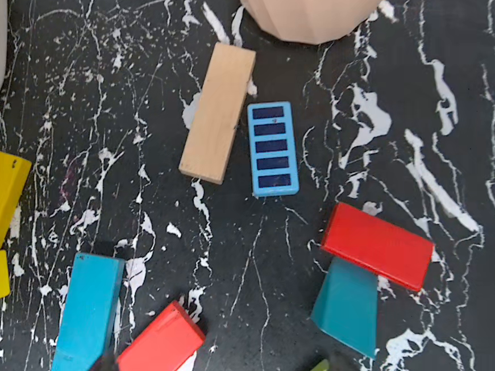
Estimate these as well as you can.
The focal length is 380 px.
Grasp planning: width of the small blue block at (x=344, y=312)? Measure in centimetres. Just the number.
3.4
What's the camera depth reading for the small blue block at (x=344, y=312)? Measure in centimetres. Just the number.
21.4
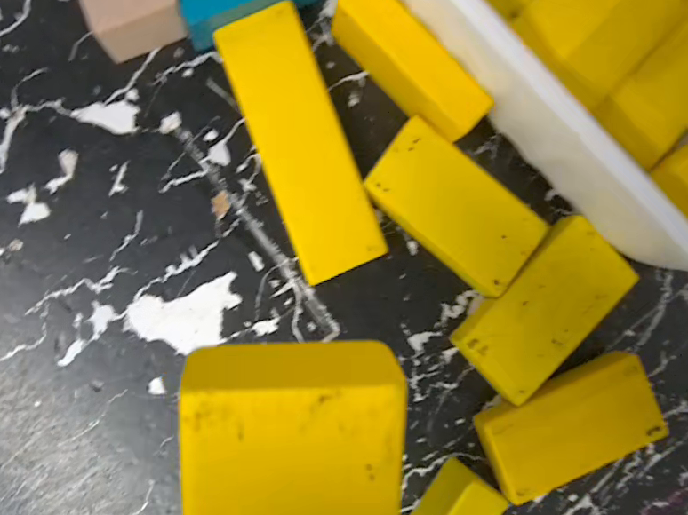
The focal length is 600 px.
Grasp planning: width of the short yellow block at (x=439, y=194)? Measure in centimetres. Just the number.
3.3
What's the camera depth reading for the short yellow block at (x=439, y=194)? Measure in centimetres. Just the number.
20.7
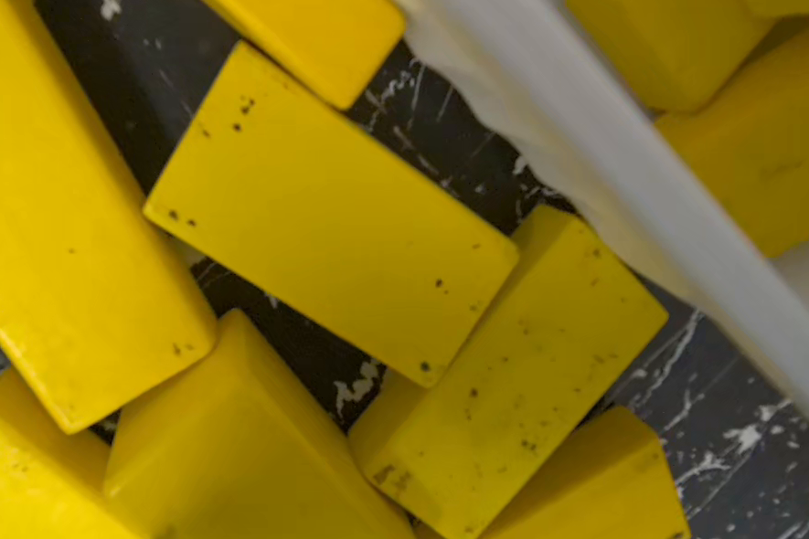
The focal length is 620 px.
Grasp planning: width of the yellow cube at (x=394, y=269)? Measure in centimetres. Just the number.
2.9
What's the camera depth reading for the yellow cube at (x=394, y=269)? Measure in centimetres. Just the number.
10.6
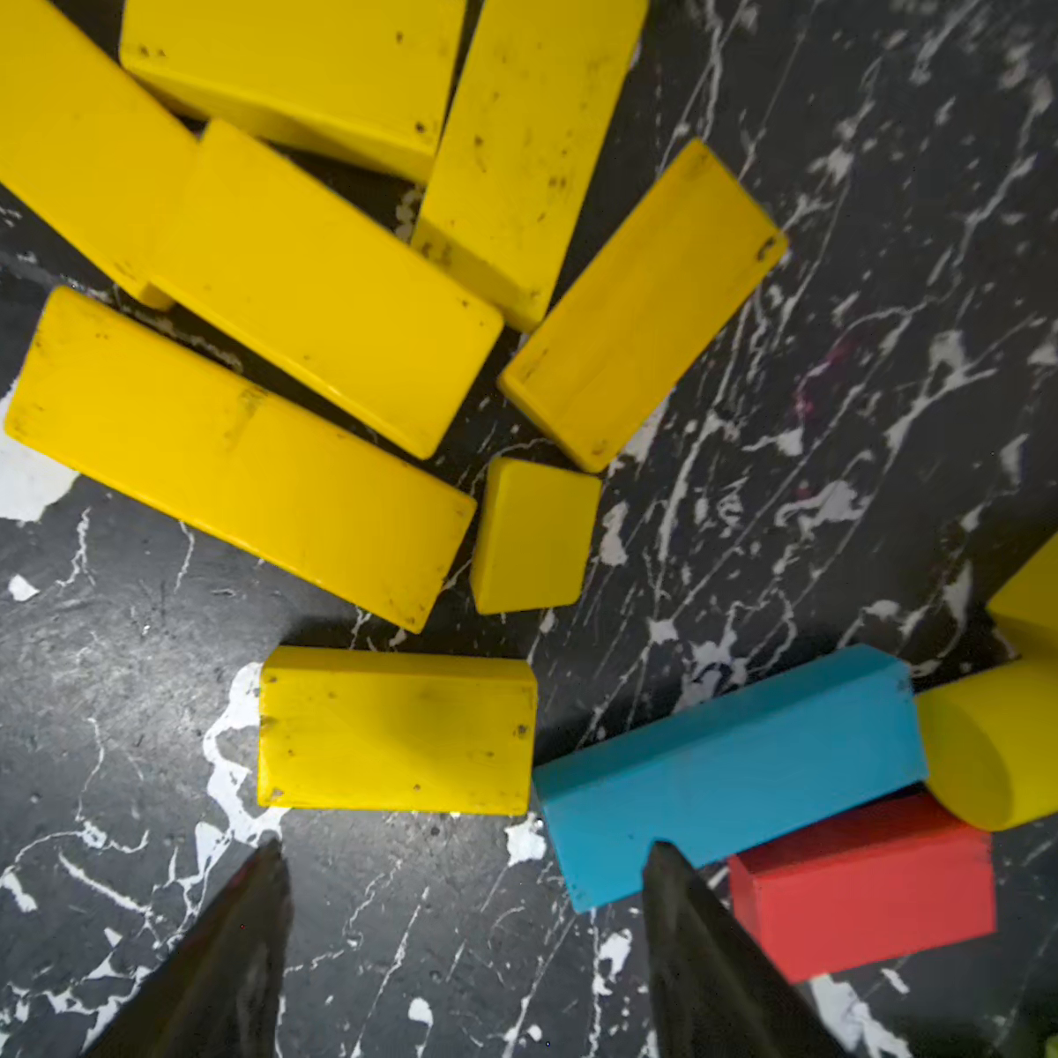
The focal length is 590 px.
Grasp planning: width of the yellow bar at (x=132, y=409)? Measure in centimetres. Just the number.
2.9
What's the camera depth reading for the yellow cylinder? Measure in centimetres. Just the number.
12.9
